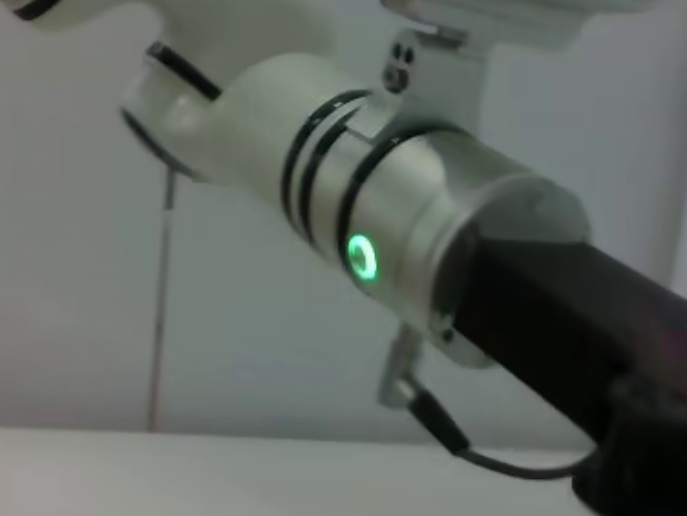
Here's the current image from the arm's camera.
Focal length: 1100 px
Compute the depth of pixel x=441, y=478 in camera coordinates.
29.5 inches
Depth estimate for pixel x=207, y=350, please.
30.0 inches
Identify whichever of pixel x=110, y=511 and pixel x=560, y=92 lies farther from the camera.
pixel x=560, y=92
